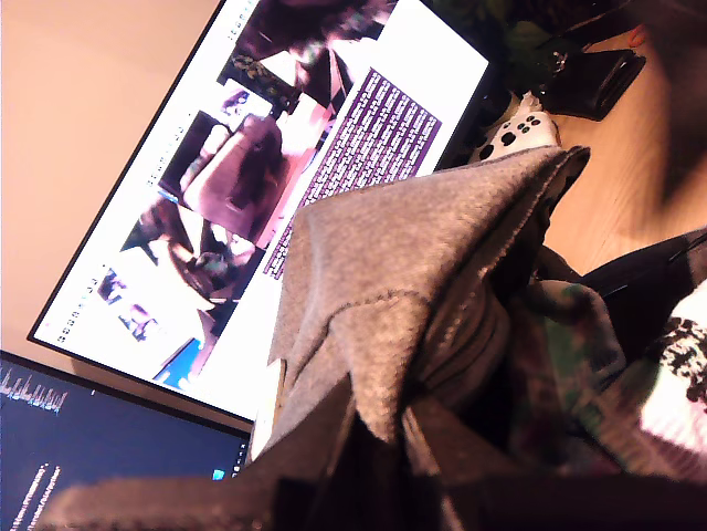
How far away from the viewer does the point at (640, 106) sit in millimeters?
approximately 580 mm
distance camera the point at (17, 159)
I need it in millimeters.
approximately 546 mm
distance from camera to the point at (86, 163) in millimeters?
approximately 571 mm
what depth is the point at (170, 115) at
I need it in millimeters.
approximately 506 mm
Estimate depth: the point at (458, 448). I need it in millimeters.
approximately 86 mm
